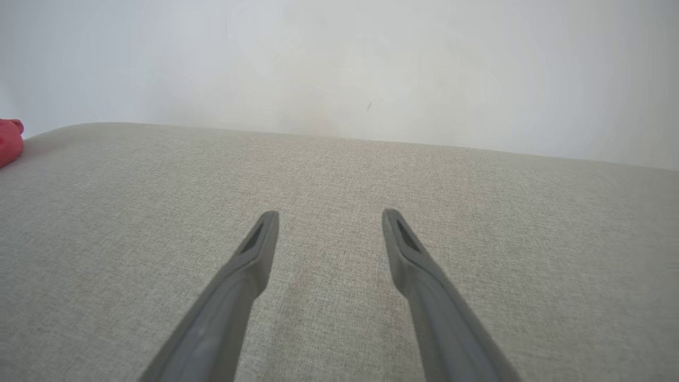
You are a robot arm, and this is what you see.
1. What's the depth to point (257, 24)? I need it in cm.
45.8 centimetres
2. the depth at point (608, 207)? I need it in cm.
21.2 centimetres
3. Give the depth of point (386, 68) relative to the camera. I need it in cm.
44.7 centimetres
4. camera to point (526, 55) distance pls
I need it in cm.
38.9 centimetres
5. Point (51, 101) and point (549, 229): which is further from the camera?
point (51, 101)
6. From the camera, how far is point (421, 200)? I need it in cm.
21.5 centimetres
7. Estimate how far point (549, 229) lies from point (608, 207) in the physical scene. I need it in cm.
8.0 centimetres
